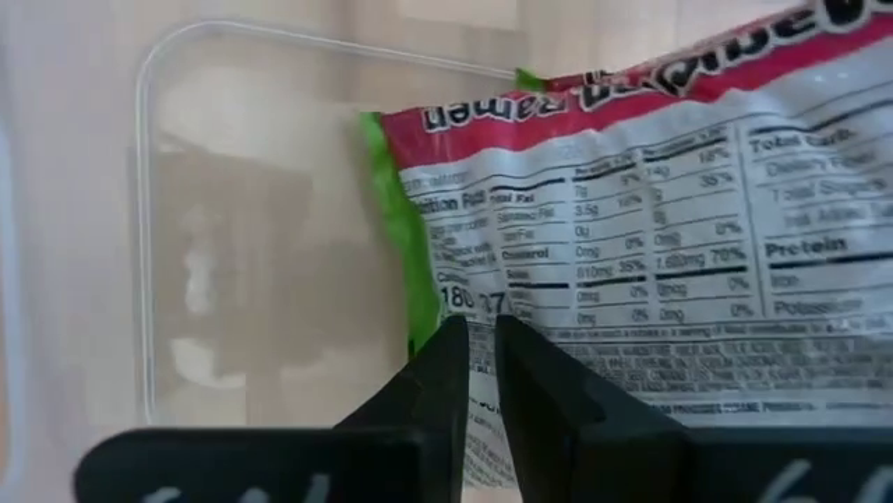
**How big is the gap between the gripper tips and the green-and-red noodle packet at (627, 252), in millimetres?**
Looks like 37 millimeters.

